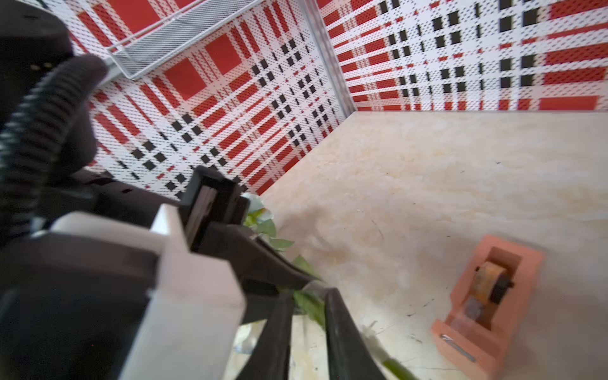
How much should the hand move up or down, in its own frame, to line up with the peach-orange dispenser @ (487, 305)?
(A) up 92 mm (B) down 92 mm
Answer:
B
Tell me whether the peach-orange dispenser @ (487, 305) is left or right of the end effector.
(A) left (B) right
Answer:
B
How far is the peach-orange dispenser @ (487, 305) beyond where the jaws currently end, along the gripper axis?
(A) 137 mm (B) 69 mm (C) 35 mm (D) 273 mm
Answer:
B
